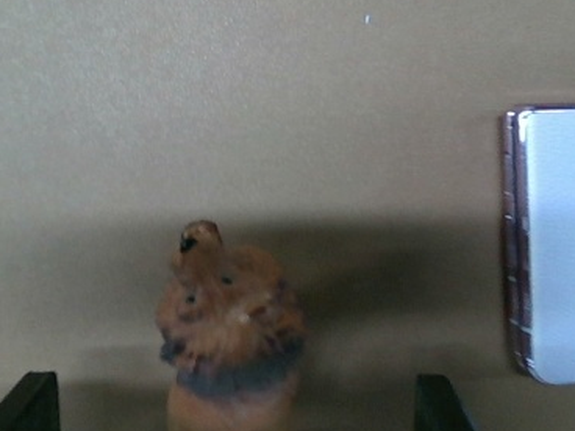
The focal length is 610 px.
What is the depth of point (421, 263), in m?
0.196
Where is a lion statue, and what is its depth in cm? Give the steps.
Pixel: (227, 364)
Opposite edges: (174, 374), (299, 374)
Size in the image = 299 − 174 = 125 px
Real size ≈ 2.9 cm
Depth = focal length × real size ÷ size in the image = 610 × 2.9 ÷ 125 = 14.2 cm
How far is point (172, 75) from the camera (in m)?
0.188
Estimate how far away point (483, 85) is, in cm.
19.6
